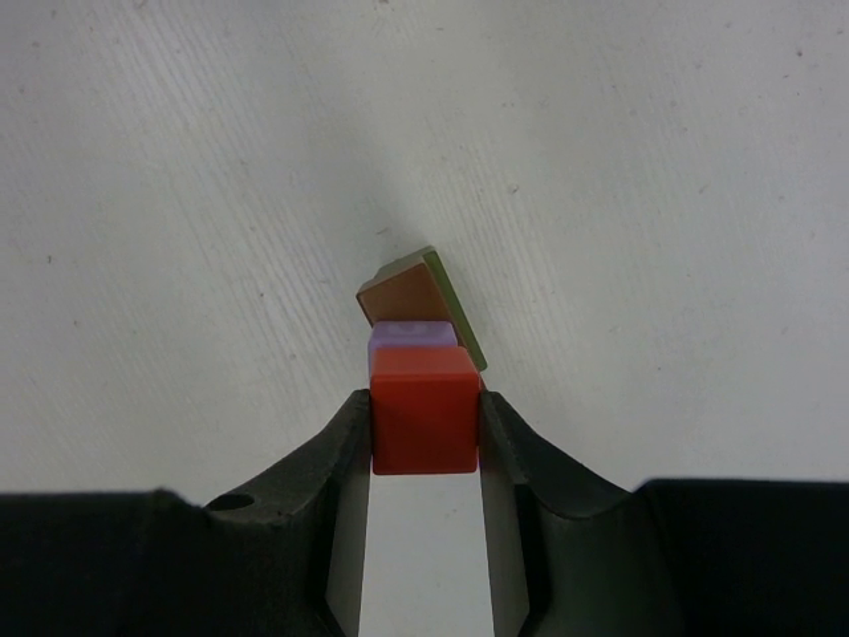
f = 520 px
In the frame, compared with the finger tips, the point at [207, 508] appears lower.
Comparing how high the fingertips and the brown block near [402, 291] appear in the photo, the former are lower.
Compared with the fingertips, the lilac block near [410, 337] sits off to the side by 0.7 centimetres to the left.
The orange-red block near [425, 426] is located 1.2 centimetres from the end effector's fingertips.
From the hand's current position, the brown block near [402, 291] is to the left.
